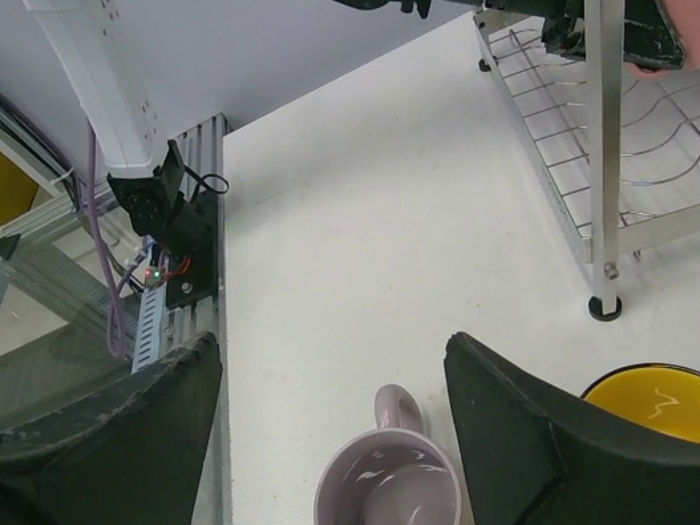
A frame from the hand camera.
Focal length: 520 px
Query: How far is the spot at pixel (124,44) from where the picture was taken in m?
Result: 0.48 metres
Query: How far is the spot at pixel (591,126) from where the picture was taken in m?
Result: 0.28 metres
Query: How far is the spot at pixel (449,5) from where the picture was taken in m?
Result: 0.80 metres
